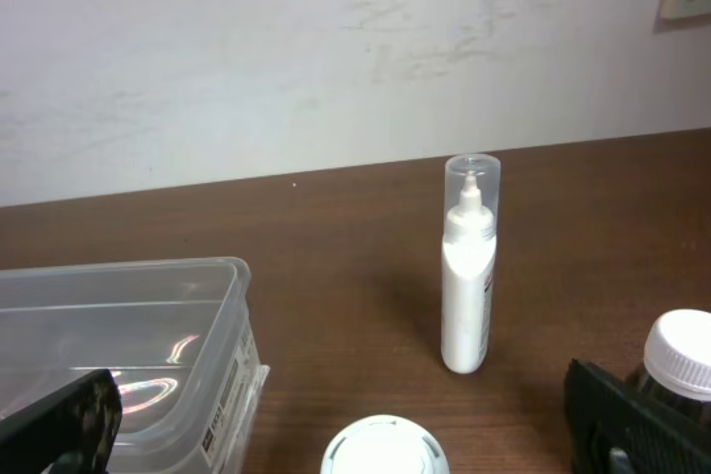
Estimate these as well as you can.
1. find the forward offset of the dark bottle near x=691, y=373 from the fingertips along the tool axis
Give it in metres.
0.049
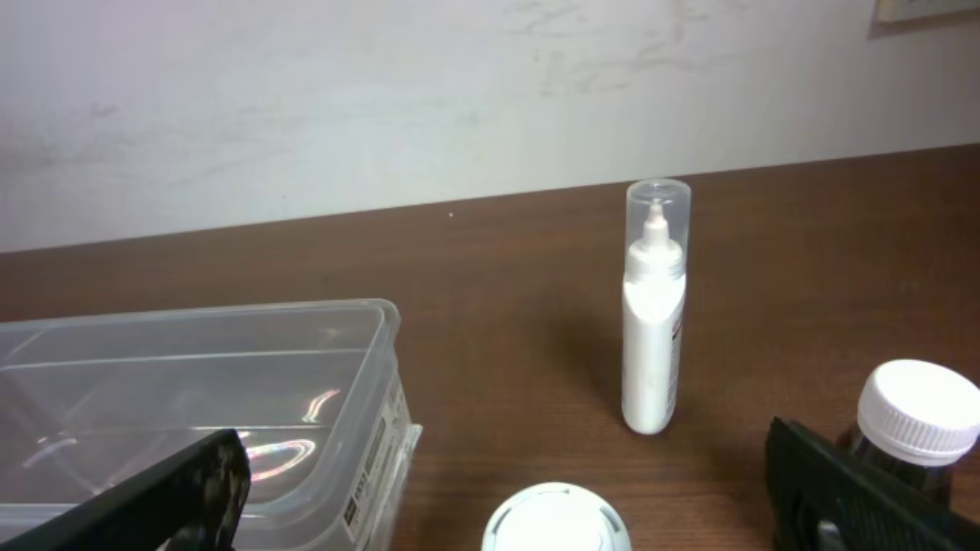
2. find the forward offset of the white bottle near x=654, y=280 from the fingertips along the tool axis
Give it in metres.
0.151
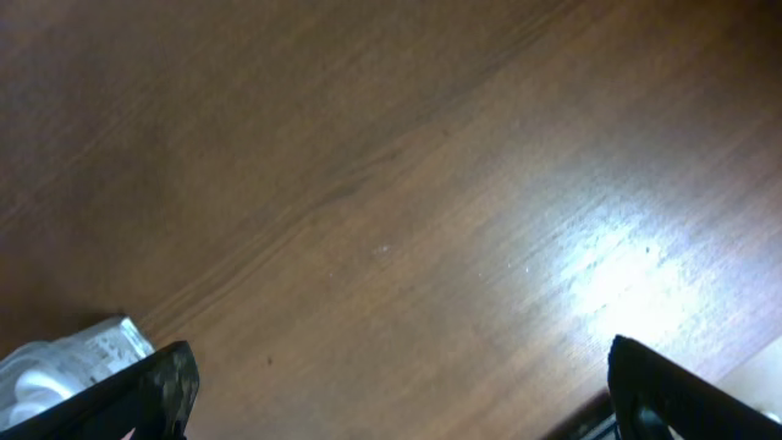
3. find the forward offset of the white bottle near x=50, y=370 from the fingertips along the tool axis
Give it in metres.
0.128
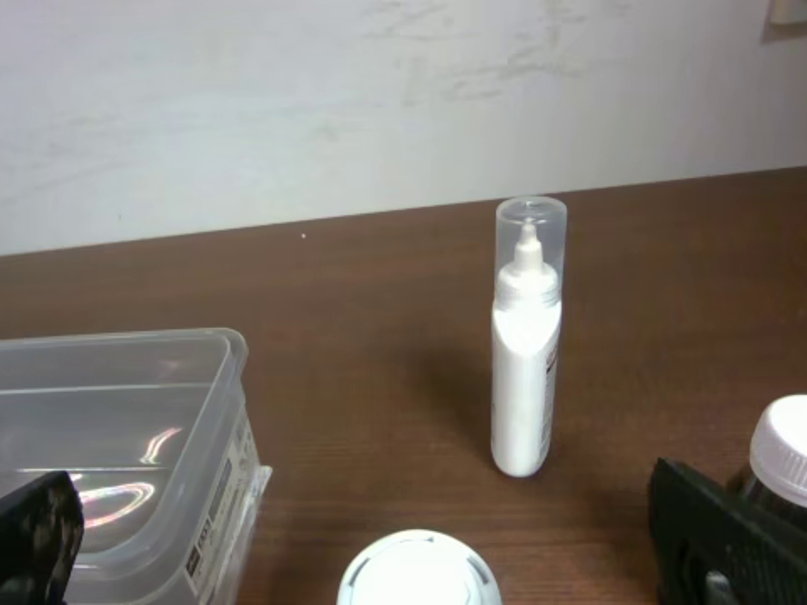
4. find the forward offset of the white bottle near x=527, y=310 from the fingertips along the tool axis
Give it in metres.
0.151
